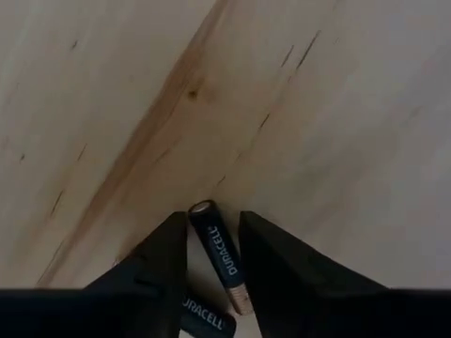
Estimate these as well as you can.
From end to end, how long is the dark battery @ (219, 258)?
43 mm.
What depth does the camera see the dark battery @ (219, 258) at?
98 mm.
